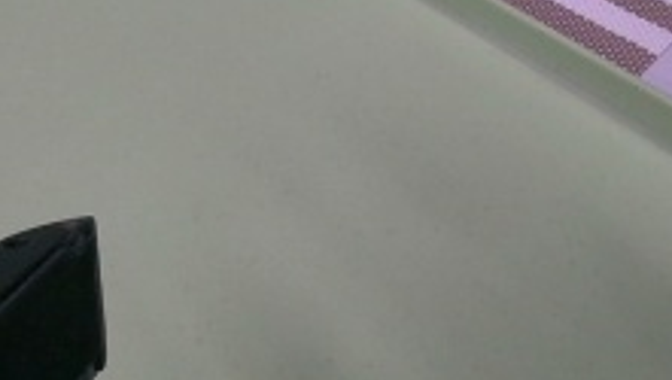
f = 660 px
Operator: Tell me whether the point at x=521, y=351 is closer to the camera than the point at x=150, y=165. (yes/no)
Robot: Yes.
Operator: Tell me whether the point at x=399, y=293 is closer to the camera than the point at x=457, y=123. (yes/no)
Robot: Yes.
Operator: Tell me whether the point at x=539, y=348 is closer to the camera than the point at x=266, y=147. (yes/no)
Robot: Yes.
Operator: Q: distance between the point at x=150, y=165 and the point at x=266, y=147 in millimeters?
Robot: Around 34 mm.
Operator: Let me know the depth of the point at x=369, y=177. In millimeters, please.
Robot: Around 181 mm.
